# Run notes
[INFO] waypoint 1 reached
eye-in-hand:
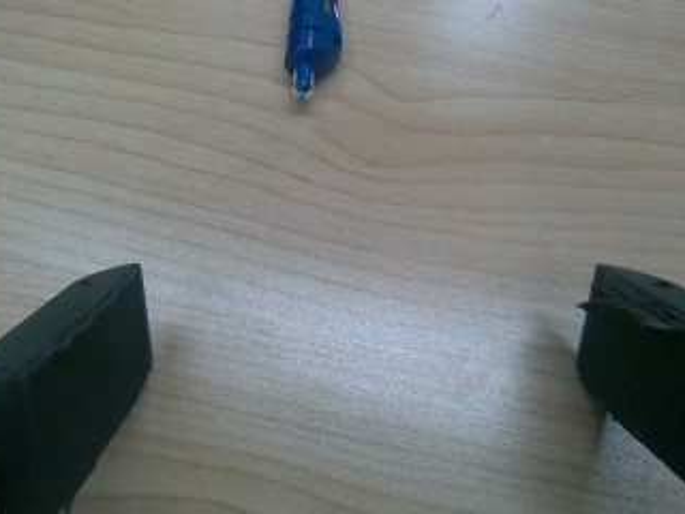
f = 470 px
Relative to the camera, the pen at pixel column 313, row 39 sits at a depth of 131 mm.
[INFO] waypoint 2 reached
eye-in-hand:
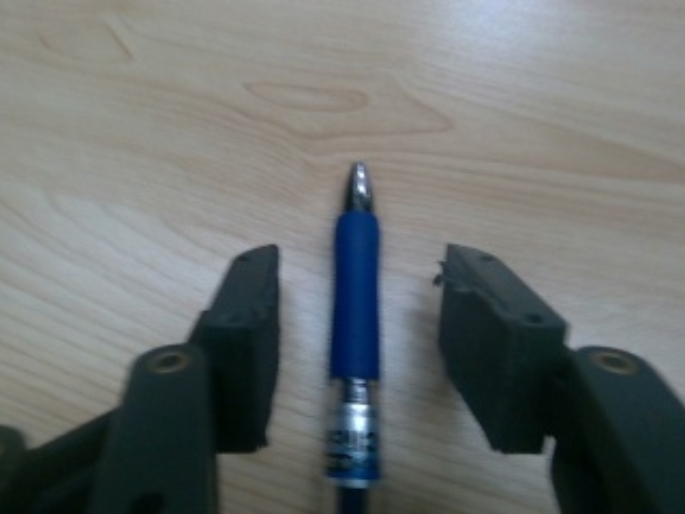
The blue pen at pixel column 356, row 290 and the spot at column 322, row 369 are 20 mm apart.
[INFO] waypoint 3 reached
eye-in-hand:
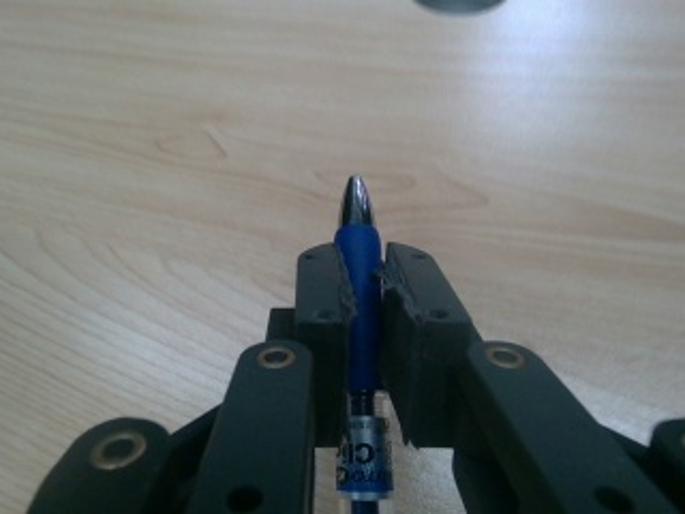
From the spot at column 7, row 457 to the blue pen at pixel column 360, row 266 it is 114 mm.
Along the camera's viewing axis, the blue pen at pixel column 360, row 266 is 105 mm out.
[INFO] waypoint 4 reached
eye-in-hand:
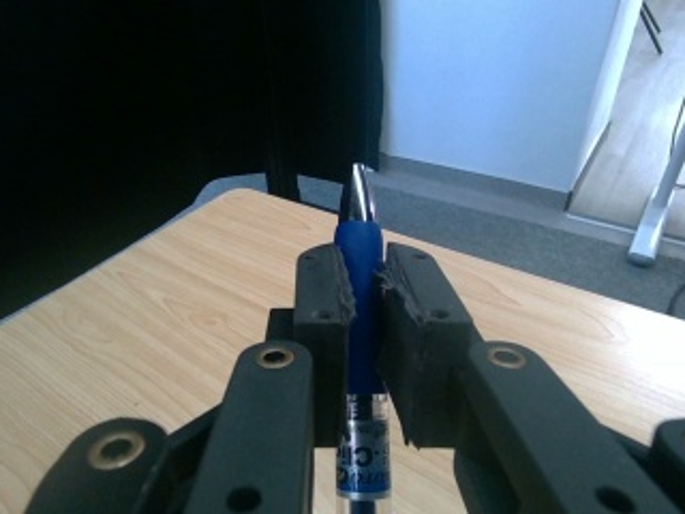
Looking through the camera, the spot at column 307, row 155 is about 1559 mm away.
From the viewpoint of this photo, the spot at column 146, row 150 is 1059 mm away.
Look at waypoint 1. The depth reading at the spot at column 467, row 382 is 99 mm.
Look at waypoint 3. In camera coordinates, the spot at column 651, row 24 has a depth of 211 mm.
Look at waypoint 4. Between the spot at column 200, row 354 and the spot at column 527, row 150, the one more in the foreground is the spot at column 200, row 354.
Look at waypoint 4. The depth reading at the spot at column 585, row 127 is 1610 mm.
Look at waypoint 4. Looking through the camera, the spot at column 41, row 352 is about 376 mm away.
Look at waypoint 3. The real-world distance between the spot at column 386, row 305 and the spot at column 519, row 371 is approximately 30 mm.
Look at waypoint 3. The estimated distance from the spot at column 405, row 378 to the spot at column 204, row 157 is 135 mm.
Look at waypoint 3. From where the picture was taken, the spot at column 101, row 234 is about 164 mm away.
